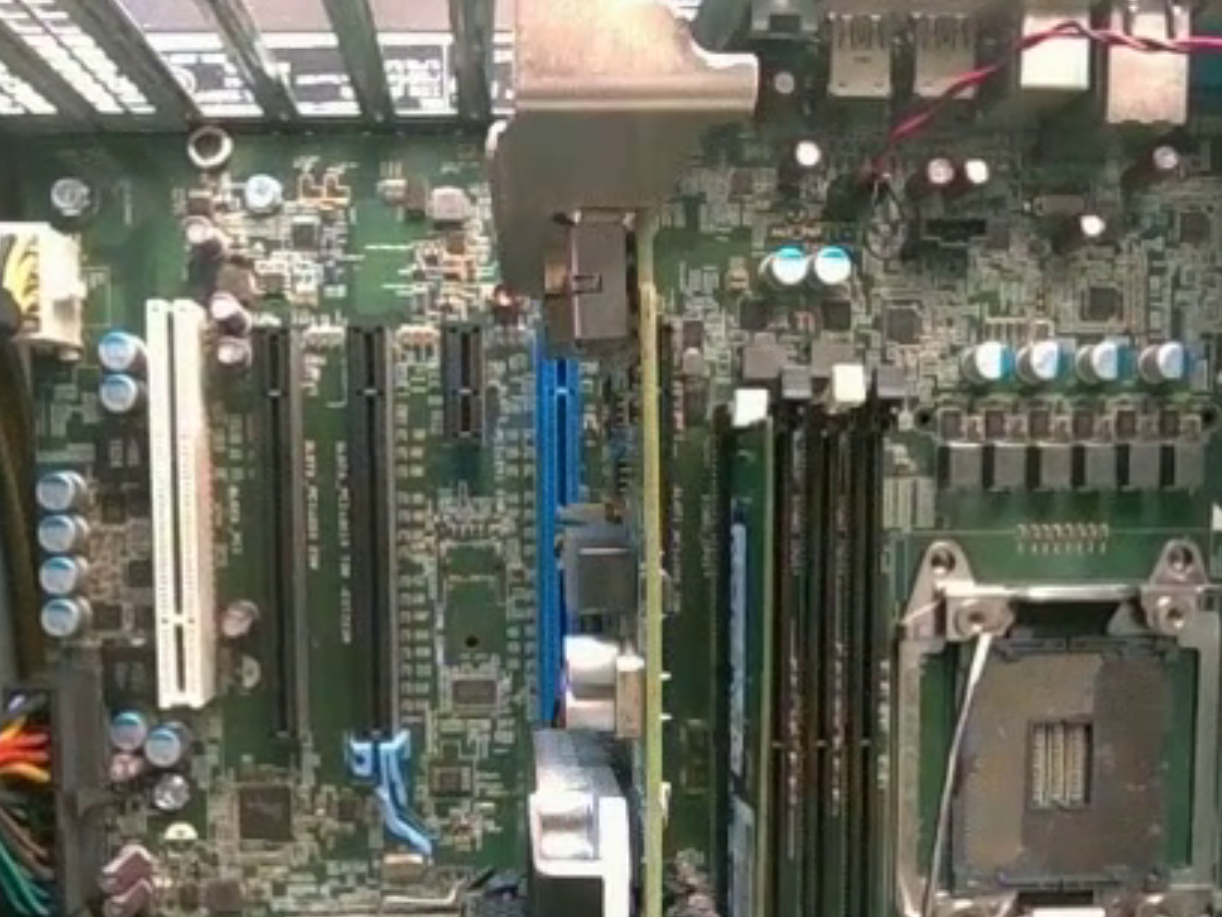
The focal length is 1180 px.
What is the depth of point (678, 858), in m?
0.271
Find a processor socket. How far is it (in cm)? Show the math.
Pixel: (1055, 765)
Edges: (897, 777), (1217, 777)
Size in the image = 1217 - 897 = 320 px
Physical size: about 7.7 cm
Distance from the camera = focal length * physical size / size in the image = 1180 * 7.7 / 320 = 28.4 cm
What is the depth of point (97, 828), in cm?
25.7
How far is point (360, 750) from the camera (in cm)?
25.3
